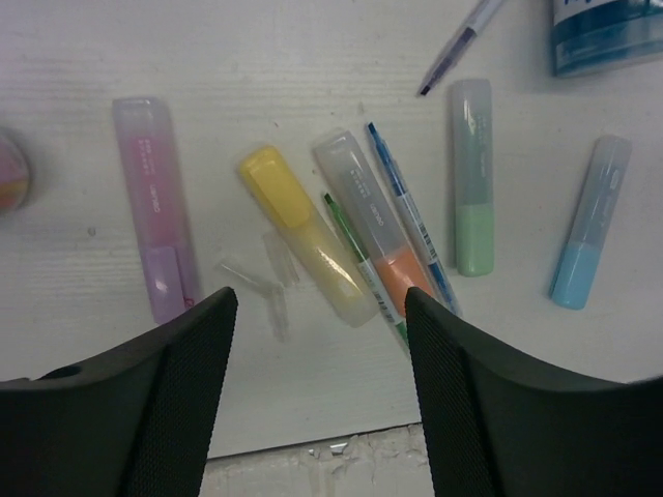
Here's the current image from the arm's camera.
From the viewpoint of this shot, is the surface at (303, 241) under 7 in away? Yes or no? no
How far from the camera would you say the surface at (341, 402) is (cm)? 26.3
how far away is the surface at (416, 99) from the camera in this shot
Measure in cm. 23.6
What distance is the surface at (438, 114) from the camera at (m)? 0.241
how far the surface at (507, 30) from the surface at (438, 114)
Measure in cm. 6.6
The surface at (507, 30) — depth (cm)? 24.1
